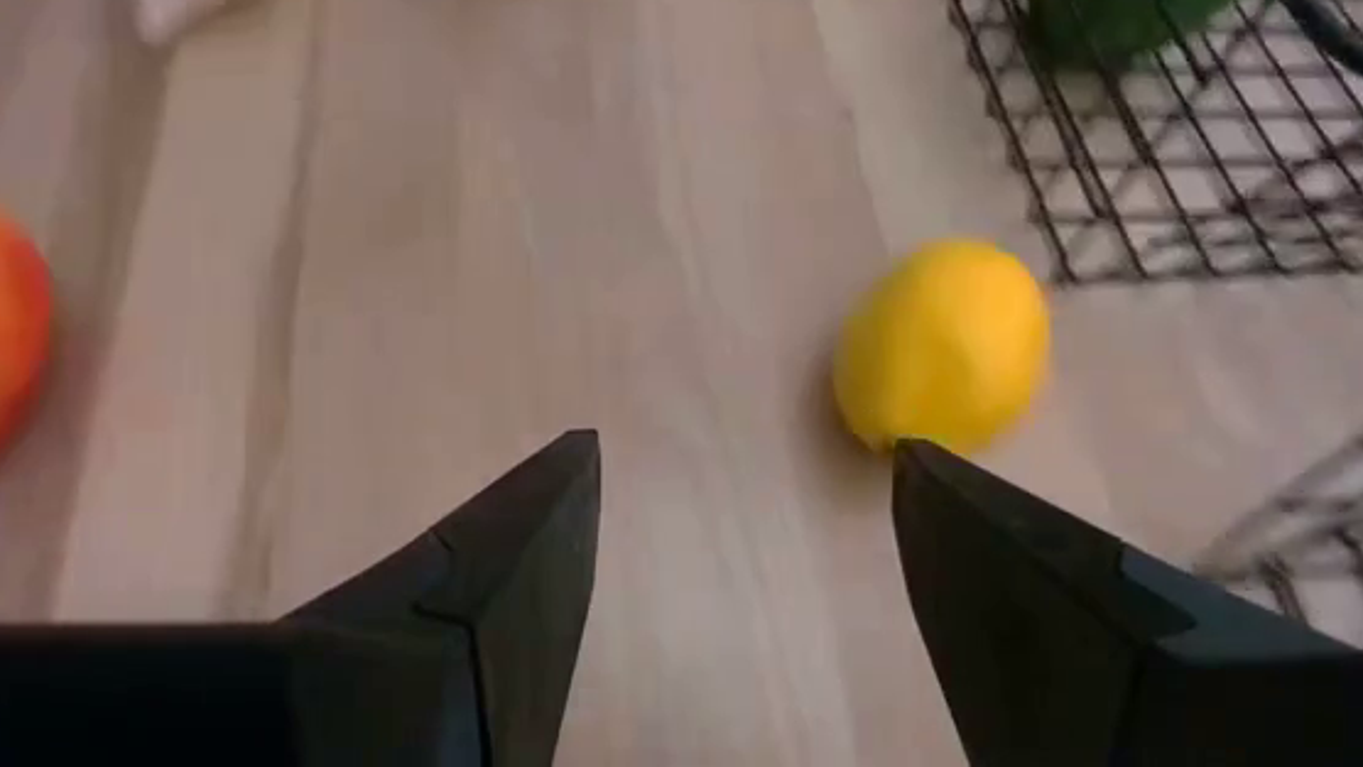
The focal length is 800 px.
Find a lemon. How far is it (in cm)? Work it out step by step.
Location: (940, 354)
Opposite edges: (839, 346), (1045, 346)
Apparent size = 1045 - 839 = 206 px
True size: about 5.3 cm
Depth = focal length * true size / apparent size = 800 * 5.3 / 206 = 20.6 cm
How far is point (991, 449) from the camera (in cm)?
23.7
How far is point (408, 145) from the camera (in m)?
0.264
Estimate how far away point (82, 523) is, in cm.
19.5
